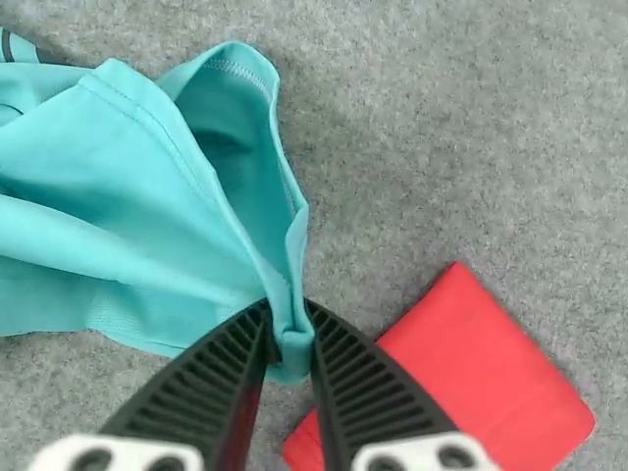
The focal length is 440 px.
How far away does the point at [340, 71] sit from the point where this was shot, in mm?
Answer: 284
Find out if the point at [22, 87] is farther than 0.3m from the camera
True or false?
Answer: false
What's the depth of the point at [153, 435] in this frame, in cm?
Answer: 7.9
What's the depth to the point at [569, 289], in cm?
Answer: 33.1
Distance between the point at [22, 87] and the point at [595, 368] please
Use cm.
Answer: 40.8
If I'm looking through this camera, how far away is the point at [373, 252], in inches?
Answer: 11.6
